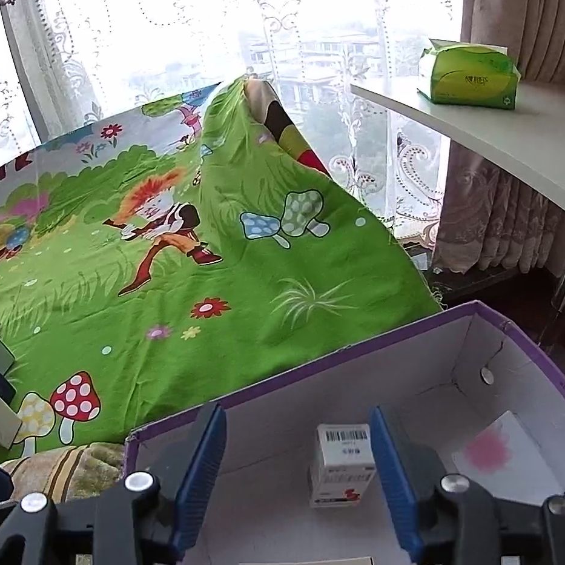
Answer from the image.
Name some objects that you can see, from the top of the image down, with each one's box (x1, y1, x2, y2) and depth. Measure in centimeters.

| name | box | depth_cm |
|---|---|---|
| green tissue pack | [418, 39, 520, 110] | 38.8 |
| small white carton | [452, 411, 564, 505] | 24.6 |
| small white carton | [310, 424, 376, 507] | 22.9 |

